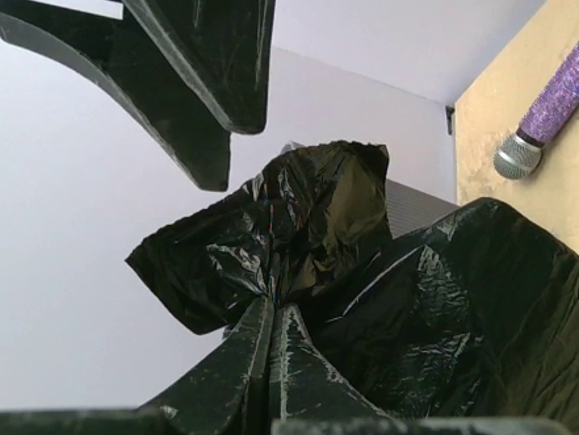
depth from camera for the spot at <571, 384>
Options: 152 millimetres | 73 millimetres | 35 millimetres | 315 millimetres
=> 152 millimetres
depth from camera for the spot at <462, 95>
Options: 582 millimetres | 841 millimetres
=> 841 millimetres
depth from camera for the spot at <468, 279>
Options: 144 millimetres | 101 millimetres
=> 144 millimetres
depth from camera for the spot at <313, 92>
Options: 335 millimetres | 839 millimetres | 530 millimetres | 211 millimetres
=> 839 millimetres
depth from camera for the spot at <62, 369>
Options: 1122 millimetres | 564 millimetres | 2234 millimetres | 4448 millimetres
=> 564 millimetres
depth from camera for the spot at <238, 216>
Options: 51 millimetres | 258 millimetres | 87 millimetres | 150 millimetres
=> 150 millimetres
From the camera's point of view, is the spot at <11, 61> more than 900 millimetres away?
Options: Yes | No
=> No
